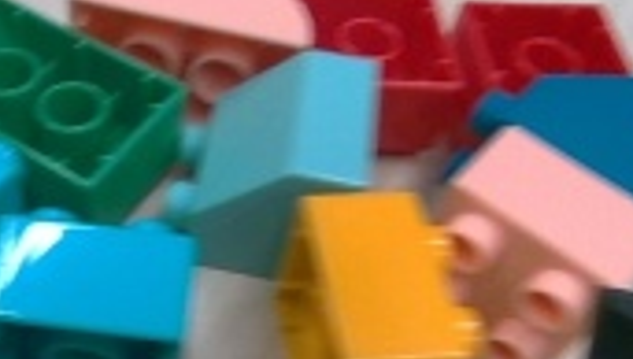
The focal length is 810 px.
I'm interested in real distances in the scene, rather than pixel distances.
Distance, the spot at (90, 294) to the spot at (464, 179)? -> 69 mm.
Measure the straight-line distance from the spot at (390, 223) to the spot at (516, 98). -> 48 mm.
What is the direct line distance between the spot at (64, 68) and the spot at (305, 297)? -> 69 mm.
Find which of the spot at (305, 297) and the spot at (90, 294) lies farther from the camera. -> The spot at (305, 297).
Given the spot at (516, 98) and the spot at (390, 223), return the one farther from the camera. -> The spot at (516, 98).
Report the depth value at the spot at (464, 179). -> 149 mm.
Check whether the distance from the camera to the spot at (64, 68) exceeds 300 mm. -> No.
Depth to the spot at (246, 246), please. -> 154 mm.
